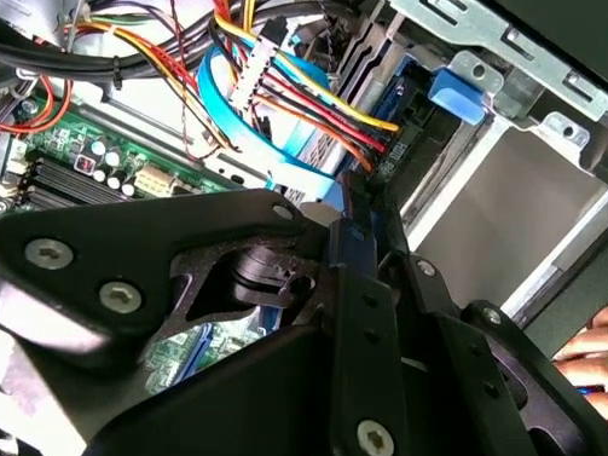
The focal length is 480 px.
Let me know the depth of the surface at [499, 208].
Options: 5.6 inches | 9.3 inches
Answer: 9.3 inches
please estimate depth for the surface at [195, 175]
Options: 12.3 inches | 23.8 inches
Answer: 12.3 inches
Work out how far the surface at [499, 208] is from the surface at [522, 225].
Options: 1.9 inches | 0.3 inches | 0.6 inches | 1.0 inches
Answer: 1.0 inches
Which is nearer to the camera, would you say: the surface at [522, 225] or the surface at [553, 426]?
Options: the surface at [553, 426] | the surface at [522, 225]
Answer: the surface at [553, 426]
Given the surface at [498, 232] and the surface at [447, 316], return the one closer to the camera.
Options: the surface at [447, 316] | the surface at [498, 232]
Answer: the surface at [447, 316]
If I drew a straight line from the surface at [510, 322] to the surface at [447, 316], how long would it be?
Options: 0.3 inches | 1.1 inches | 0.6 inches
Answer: 1.1 inches
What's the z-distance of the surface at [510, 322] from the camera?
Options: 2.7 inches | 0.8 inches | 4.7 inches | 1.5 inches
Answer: 4.7 inches
